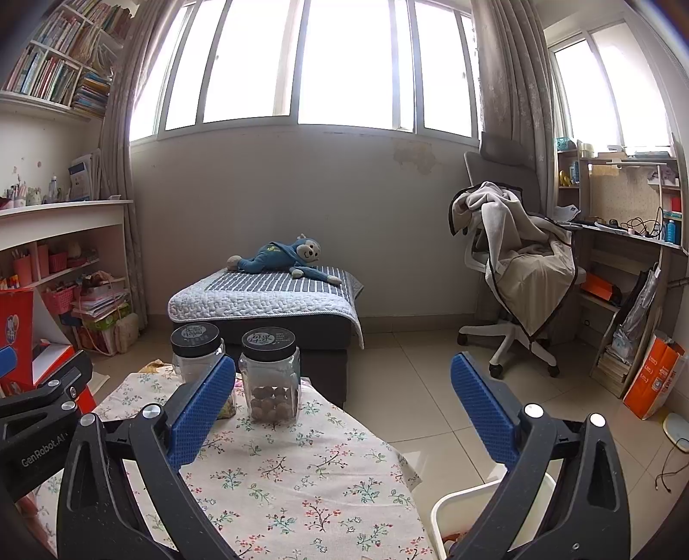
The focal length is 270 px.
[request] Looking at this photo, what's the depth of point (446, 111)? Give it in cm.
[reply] 118.0 cm or so.
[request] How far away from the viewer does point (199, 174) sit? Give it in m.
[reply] Around 1.095 m.
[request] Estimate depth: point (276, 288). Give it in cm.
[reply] About 77.4 cm.
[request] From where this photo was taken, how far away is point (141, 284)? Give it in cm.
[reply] Point (141, 284) sits about 114.5 cm away.
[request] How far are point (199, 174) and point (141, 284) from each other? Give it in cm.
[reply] Just about 67.4 cm.
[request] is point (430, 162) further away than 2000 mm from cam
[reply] no
